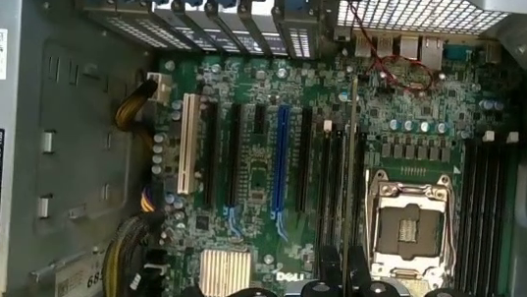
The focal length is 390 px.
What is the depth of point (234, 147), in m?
0.339
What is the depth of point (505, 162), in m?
0.334
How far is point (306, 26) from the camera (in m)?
0.237
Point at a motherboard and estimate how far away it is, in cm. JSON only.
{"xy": [273, 150], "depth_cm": 34.2}
